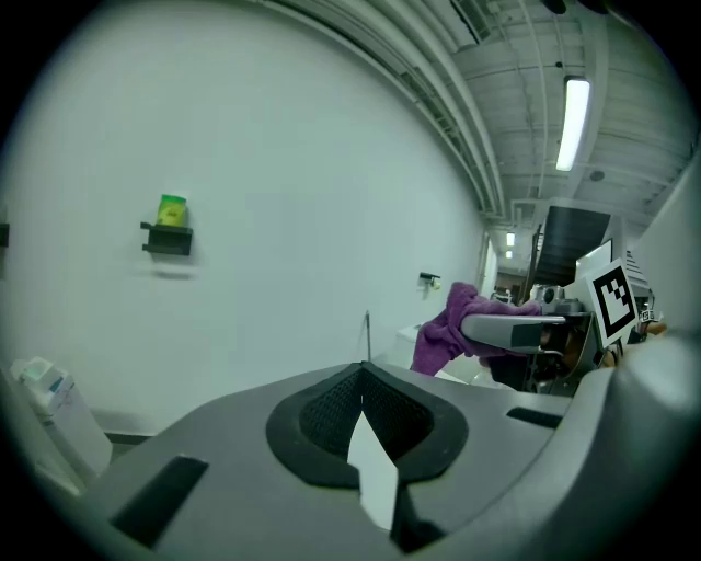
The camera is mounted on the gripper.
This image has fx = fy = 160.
(1) From where this photo was taken, how far away is the cloth at pixel (x=445, y=335)?
Solution: 0.5 ft from the camera.
(2) Depth of the spot at (x=261, y=169) from the viewer?
Solution: About 1.8 ft.
(3) what depth is the spot at (x=424, y=298) at
Solution: Around 5.5 ft.
(4) What's the camera depth reading for the spot at (x=503, y=230)?
Solution: About 10.9 ft from the camera.
(5) Give the depth of the spot at (x=319, y=136) relative to the camera.
Solution: 2.2 ft, roughly.
(6) The spot at (x=495, y=230) vs the spot at (x=466, y=204), which is nearer the lens?
Solution: It's the spot at (x=466, y=204).
(7) How much distance separates the camera from the spot at (x=299, y=345)?
Solution: Approximately 2.7 ft.
